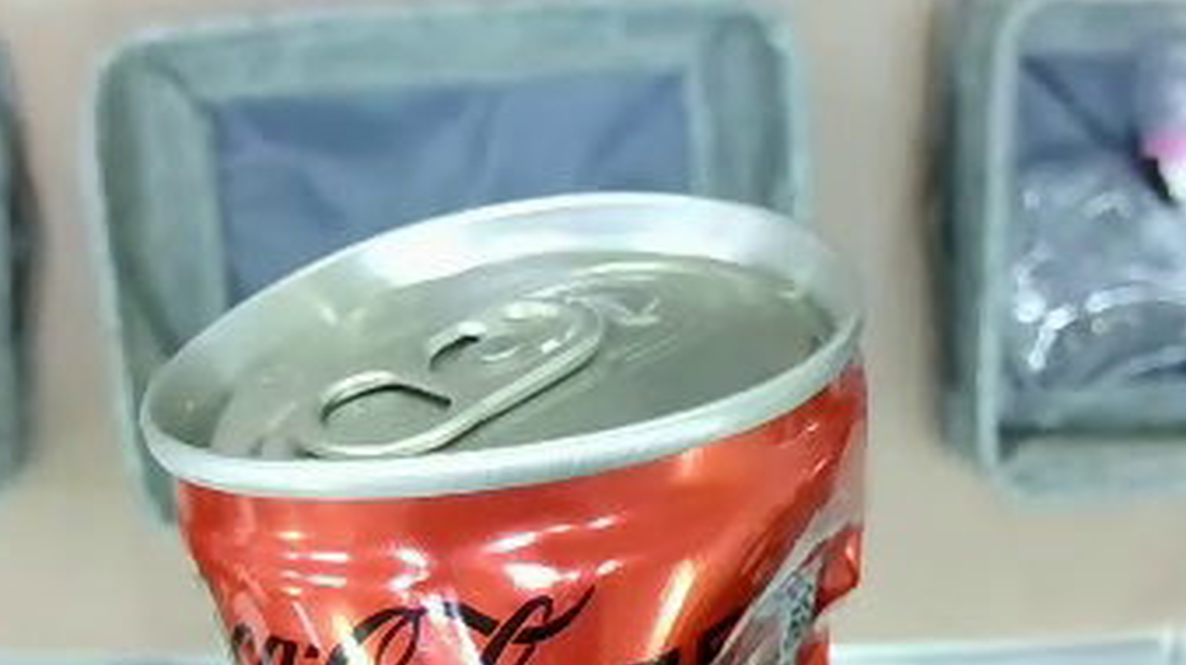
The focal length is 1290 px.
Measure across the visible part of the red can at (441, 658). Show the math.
True size ≈ 5.4 cm
Endpoints: (232, 656), (827, 664)
Size in pixels = √((827 − 232)² + (664 − 656)²) = 595 px
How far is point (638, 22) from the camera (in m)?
0.542
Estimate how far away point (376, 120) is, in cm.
56.5
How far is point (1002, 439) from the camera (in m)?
0.573
